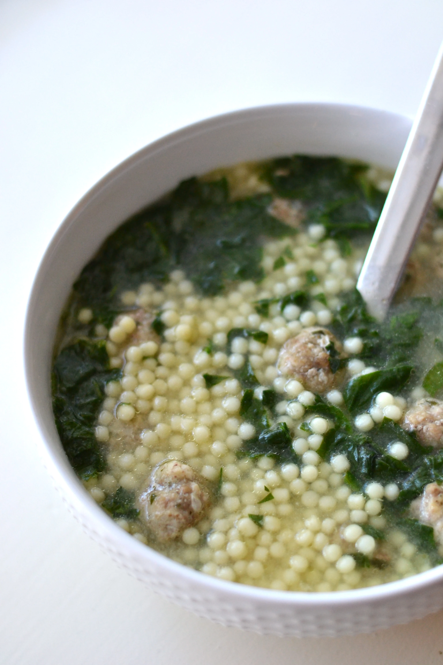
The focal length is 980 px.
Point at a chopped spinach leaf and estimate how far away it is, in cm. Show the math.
Position in the image: (80, 401)
Opposite edges: (80, 476), (81, 339)
Apparent span = √((81 - 80)² + (476 - 339)²) = 137 px
Actual span ≈ 3.9 cm
Depth = focal length × actual span / apparent span = 980 × 3.9 / 137 = 27.9 cm
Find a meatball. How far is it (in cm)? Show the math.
Position in the image: (172, 500)
Opposite edges: (159, 540), (184, 464)
Apparent span = √((184 - 159)² + (540 - 464)²) = 80 px
Actual span ≈ 2.1 cm
Depth = focal length × actual span / apparent span = 980 × 2.1 / 80 = 25.7 cm
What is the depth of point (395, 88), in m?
0.356
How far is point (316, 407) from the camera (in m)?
0.280
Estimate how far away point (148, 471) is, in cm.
27.2
